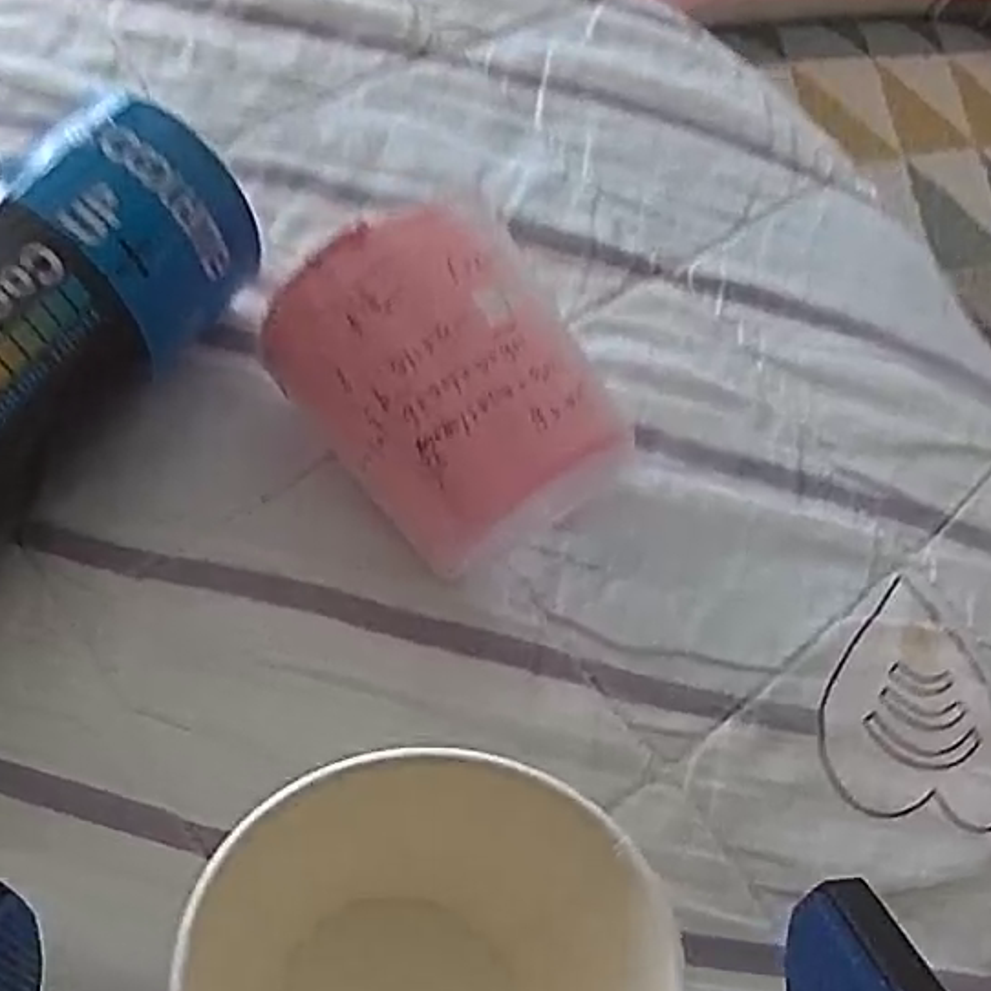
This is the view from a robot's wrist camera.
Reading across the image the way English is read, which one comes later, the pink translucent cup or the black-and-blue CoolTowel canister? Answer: the pink translucent cup
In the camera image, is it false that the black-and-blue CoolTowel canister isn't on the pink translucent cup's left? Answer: yes
